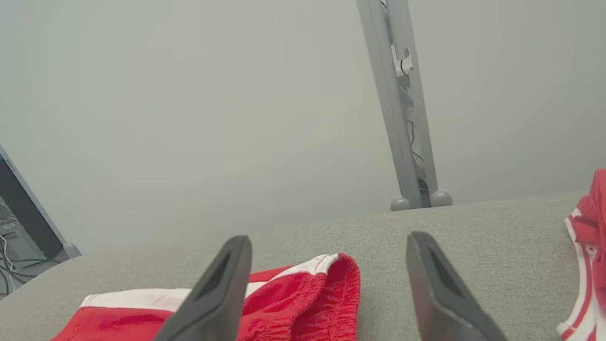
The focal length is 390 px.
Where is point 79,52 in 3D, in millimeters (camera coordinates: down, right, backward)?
(-244, -463, -847)

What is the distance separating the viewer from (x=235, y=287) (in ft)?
0.290

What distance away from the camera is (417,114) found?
663 mm

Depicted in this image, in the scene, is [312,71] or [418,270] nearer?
[418,270]

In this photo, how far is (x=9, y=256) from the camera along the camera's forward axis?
159.8cm

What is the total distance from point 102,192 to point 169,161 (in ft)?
0.800

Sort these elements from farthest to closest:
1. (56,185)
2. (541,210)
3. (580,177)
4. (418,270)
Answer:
(56,185), (580,177), (541,210), (418,270)

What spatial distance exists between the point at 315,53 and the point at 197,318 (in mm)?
652

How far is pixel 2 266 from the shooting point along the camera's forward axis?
1.562 m

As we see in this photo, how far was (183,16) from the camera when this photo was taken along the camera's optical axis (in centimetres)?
74.3

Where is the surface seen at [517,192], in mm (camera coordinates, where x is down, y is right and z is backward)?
(37, 370, -643)

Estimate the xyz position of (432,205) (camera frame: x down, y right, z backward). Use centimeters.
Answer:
(6.3, 23.7, -69.4)

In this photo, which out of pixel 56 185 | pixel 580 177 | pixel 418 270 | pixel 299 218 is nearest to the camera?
pixel 418 270

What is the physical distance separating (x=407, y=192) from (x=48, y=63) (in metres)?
0.814

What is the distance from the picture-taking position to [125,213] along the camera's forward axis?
98.5 centimetres

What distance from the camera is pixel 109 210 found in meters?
0.999

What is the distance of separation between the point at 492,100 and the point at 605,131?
173mm

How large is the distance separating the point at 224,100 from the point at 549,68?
55.7 centimetres

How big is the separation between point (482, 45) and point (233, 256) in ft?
2.015

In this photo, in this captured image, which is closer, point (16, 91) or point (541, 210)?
point (541, 210)

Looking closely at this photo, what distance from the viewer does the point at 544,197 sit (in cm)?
36.1

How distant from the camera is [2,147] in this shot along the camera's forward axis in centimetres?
103.2
